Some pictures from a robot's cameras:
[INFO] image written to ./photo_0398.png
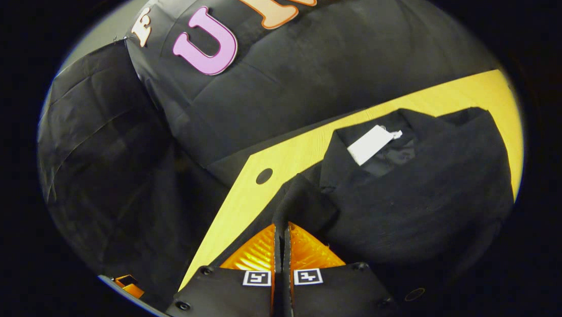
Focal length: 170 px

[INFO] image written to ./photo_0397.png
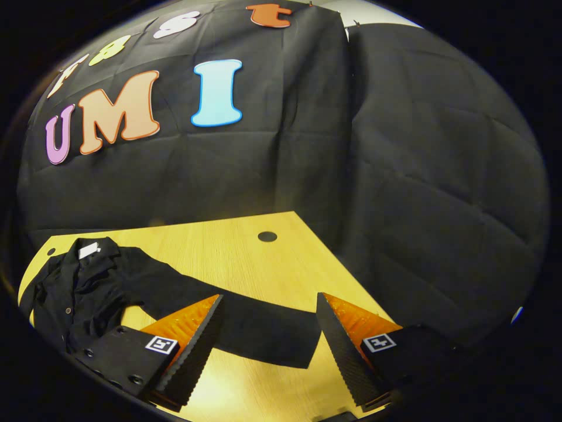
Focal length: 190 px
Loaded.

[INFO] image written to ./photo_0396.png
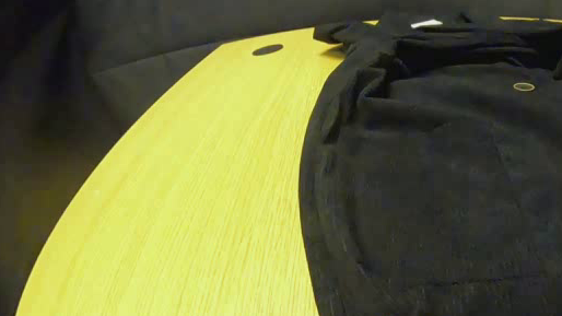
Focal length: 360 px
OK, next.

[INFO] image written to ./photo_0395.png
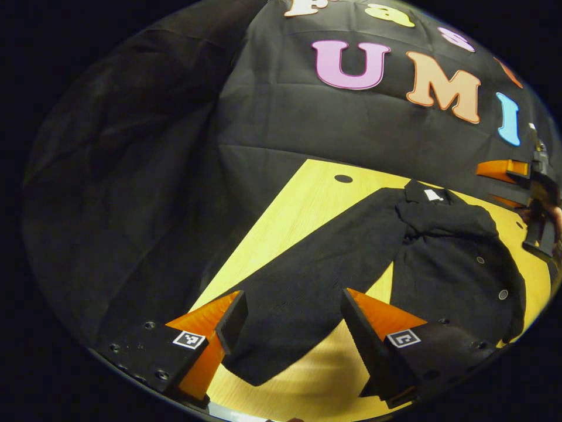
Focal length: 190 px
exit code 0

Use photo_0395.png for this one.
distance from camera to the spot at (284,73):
549 mm
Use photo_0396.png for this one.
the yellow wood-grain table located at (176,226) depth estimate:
215 mm
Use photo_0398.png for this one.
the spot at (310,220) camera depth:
160 mm
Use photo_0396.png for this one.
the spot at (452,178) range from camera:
175 mm
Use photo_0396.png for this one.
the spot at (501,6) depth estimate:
582 mm
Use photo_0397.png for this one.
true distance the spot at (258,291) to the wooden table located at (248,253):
127 mm
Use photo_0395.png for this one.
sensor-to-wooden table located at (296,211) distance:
311 mm
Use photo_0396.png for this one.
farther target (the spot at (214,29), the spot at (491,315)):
The spot at (214,29)
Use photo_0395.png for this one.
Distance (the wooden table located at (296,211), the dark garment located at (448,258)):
265 mm
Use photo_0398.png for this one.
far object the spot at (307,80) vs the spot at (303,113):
The spot at (303,113)
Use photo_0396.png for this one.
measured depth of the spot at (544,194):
143 mm
